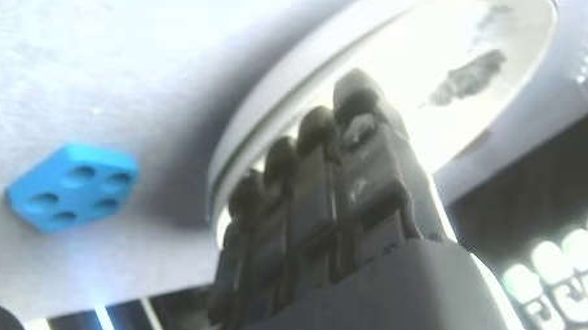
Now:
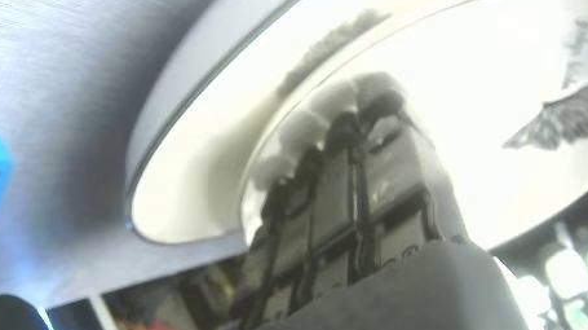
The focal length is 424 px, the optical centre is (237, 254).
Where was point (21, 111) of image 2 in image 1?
[147, 140]
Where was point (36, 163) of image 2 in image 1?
[147, 175]
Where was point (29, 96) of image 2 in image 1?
[154, 130]
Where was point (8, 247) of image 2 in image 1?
[114, 239]
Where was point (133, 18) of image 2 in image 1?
[218, 83]
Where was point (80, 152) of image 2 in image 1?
[174, 167]
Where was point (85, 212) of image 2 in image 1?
[168, 215]
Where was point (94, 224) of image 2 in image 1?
[172, 225]
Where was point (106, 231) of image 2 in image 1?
[179, 232]
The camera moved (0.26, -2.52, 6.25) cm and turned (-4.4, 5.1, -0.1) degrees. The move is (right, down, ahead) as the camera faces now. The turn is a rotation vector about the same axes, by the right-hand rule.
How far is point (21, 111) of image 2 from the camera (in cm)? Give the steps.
Same point in image 1: (147, 140)
Lens distortion: small
With the camera's turn undone = (147, 140) rotated by (4.4, -5.1, 0.1) degrees = (104, 101)
Parallax in x = 104 - 21 = 83 px
Pixels from centre = 104 - 237 = -133 px
Depth = (focal length * move right - pixels from centre * move ahead) / parallax = (424 * 0.26 - (-133) * 6.25) / 83 = (110.24 - (-831.25)) / 83 = 941.49 / 83 = 11.3 cm
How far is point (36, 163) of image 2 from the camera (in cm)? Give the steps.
Same point in image 1: (147, 175)
Lens distortion: small
With the camera's turn undone = (147, 175) rotated by (4.4, -5.1, 0.1) degrees = (105, 138)
Parallax in x = 105 - 36 = 69 px
Pixels from centre = 105 - 237 = -132 px
Depth = (focal length * move right - pixels from centre * move ahead) / parallax = (424 * 0.26 - (-132) * 6.25) / 69 = (110.24 - (-825)) / 69 = 935.24 / 69 = 13.6 cm
